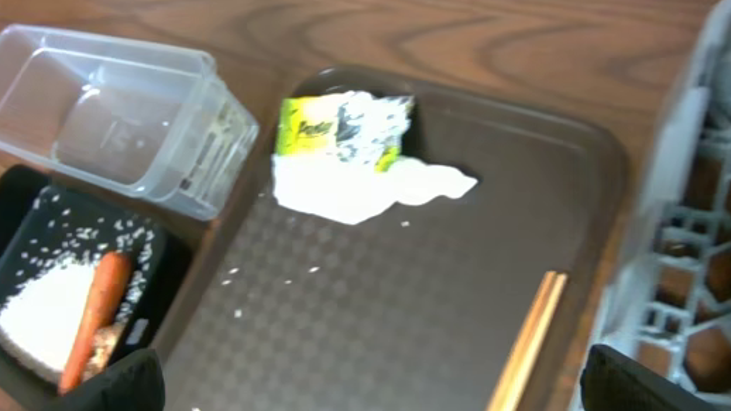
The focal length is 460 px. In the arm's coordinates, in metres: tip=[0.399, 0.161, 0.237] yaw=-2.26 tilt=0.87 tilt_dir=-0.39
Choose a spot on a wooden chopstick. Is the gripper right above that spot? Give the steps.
Wooden chopstick: at (528, 343)
Where the gripper would land: (496, 401)
Gap right in the image ≈ 0.024 m
Gap up in the image ≈ 0.037 m
Image right, in the arm's axes = (cos(yaw), sin(yaw)) = (cos(-2.26), sin(-2.26)) = (-0.636, -0.772)
Image up, in the arm's axes = (-sin(yaw), cos(yaw)) = (0.772, -0.636)
Move = gap right * image right + gap up * image up = 0.024 * (-0.636, -0.772) + 0.037 * (0.772, -0.636) = (0.013, -0.042) m
Target = tip + move = (0.399, 0.161) + (0.013, -0.042) = (0.412, 0.119) m
Distance to move = sqrt(0.013^2 + (-0.042)^2) = 0.044 m
Lined up (within 0.02 m)? 0.044 >= 0.02, so no
